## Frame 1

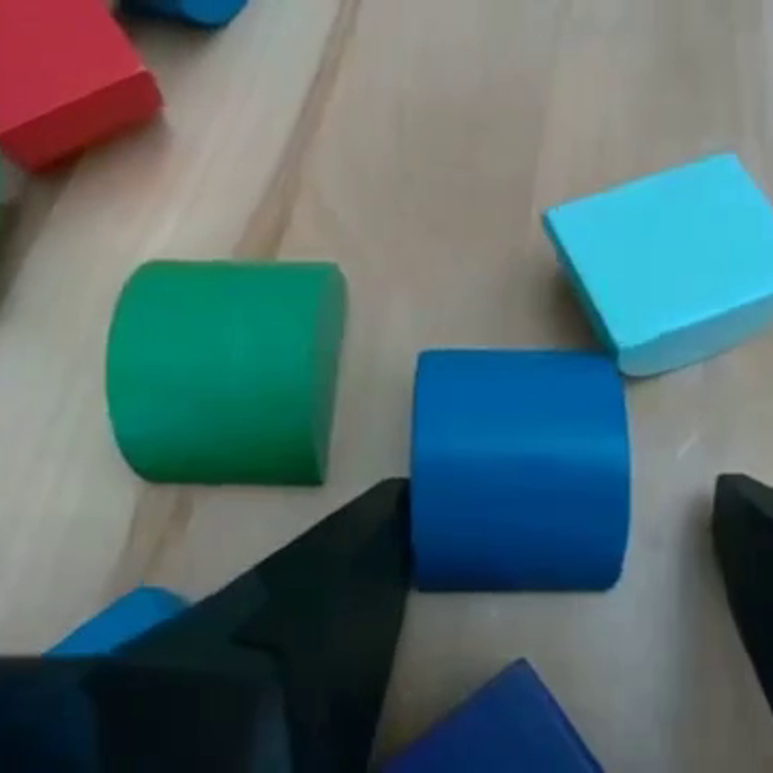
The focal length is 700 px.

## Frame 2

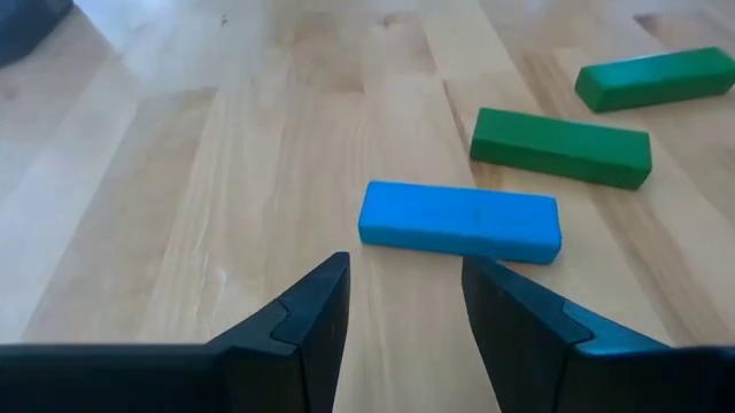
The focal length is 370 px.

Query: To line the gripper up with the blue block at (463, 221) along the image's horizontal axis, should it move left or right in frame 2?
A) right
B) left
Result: A)
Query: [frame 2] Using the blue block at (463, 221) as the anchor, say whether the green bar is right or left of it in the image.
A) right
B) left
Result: A)
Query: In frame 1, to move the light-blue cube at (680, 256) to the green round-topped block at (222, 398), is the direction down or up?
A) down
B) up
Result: A)
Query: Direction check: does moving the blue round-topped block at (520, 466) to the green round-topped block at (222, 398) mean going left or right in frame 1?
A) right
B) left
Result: B)
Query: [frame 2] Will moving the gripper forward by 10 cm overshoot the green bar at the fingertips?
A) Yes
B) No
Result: A)
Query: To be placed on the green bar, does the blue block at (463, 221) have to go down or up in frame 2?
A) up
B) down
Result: A)
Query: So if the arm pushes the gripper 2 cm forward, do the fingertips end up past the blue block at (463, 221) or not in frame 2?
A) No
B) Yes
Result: A)
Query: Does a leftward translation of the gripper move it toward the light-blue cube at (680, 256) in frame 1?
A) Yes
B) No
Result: B)
